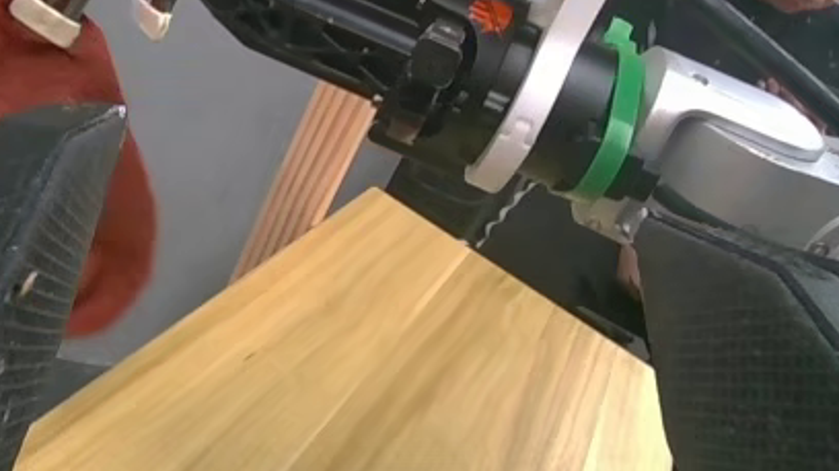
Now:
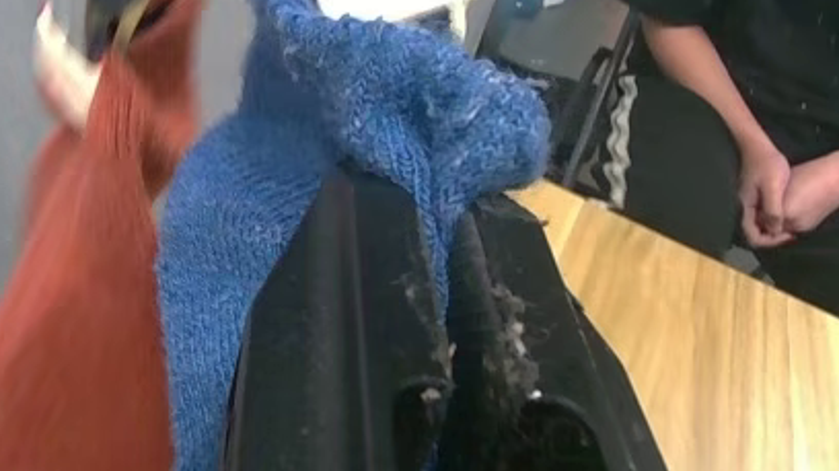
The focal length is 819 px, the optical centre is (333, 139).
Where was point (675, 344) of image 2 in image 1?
[519, 365]
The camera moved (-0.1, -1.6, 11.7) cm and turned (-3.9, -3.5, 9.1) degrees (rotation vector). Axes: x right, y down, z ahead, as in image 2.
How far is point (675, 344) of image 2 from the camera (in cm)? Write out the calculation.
Match in image 1: (519, 365)
Lens distortion: small
With the camera's turn undone = (519, 365) rotated by (3.9, 3.5, -9.1) degrees = (598, 273)
Disparity in x = 598 - 675 = -77 px
Pixels from centre = 598 - 333 = 265 px
Depth = (focal length * move right - pixels from centre * move ahead) / disparity = (819 * (-0.1) - 265 * 11.7) / (-77) = (-81.9 - 3100.5) / (-77) = -3182.4 / (-77) = 41.3 cm
